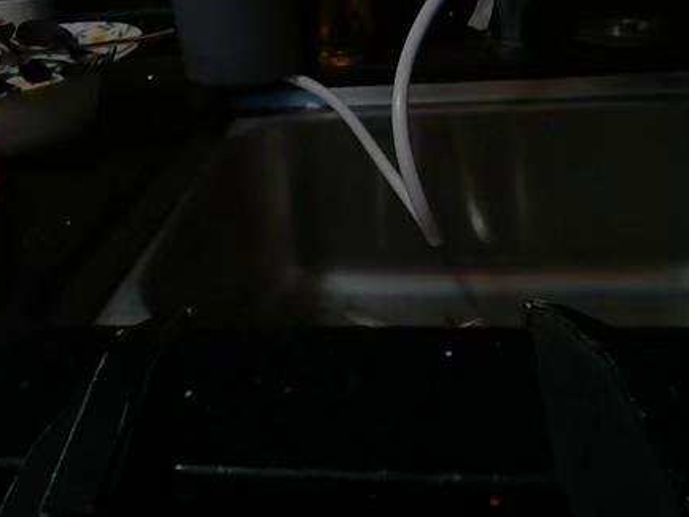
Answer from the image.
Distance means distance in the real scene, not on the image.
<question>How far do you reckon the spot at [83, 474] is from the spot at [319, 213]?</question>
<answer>516 mm.</answer>
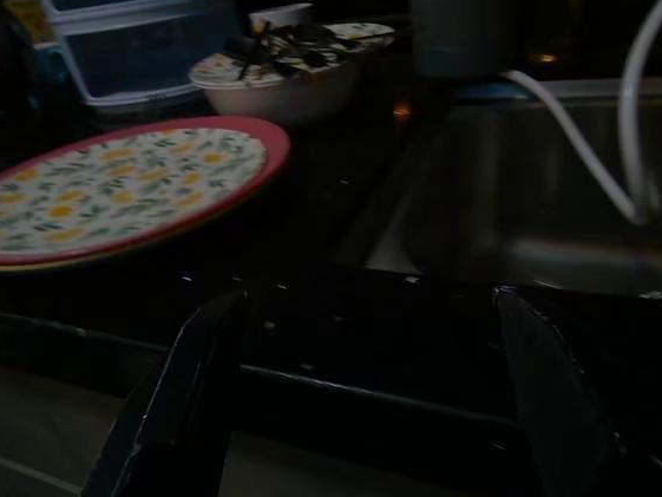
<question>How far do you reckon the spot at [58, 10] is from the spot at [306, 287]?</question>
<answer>535 mm.</answer>
